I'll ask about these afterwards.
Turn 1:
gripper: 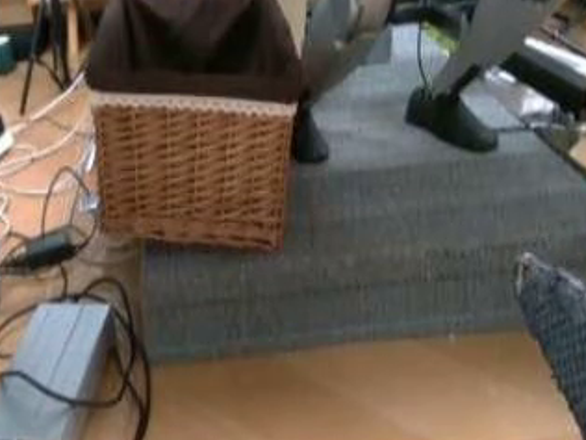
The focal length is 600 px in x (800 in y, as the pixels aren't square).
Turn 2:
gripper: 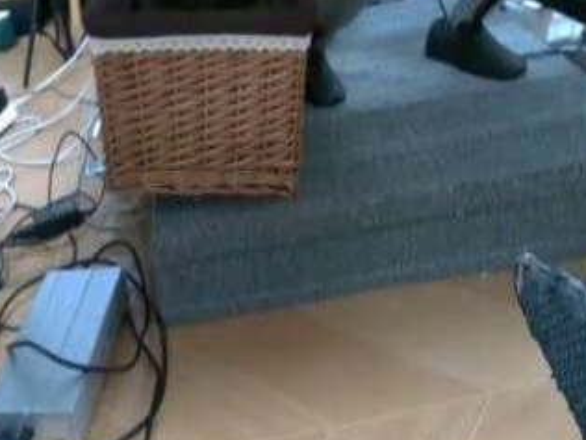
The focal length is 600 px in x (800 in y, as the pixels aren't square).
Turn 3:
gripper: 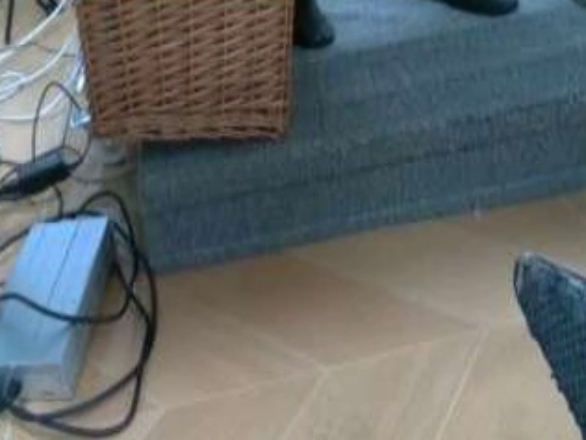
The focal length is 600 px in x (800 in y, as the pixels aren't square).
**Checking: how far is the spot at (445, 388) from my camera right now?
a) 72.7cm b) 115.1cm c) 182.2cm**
a)

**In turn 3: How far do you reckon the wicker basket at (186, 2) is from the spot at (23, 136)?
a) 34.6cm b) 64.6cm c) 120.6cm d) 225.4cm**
b)

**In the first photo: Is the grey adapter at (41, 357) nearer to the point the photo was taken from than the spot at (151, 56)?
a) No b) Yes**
b)

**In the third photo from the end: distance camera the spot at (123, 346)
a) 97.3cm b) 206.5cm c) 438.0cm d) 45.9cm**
a)

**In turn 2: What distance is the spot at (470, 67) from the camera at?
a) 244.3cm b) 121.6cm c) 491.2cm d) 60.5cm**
b)

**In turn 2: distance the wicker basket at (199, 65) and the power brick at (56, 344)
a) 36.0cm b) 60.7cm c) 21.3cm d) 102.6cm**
a)

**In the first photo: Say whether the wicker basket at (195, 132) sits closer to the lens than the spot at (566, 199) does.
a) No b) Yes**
b)

